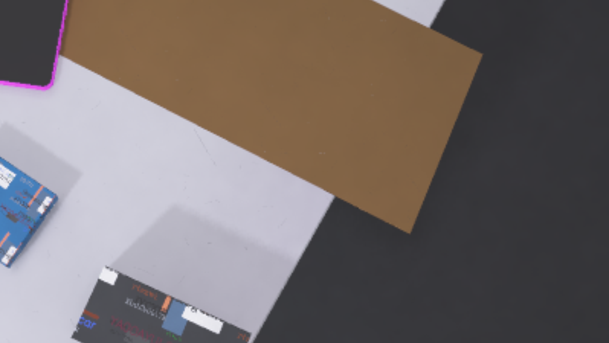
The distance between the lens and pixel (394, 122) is 79.0 centimeters.
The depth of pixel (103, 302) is 62.3 centimeters.
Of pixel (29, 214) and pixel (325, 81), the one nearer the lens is pixel (29, 214).
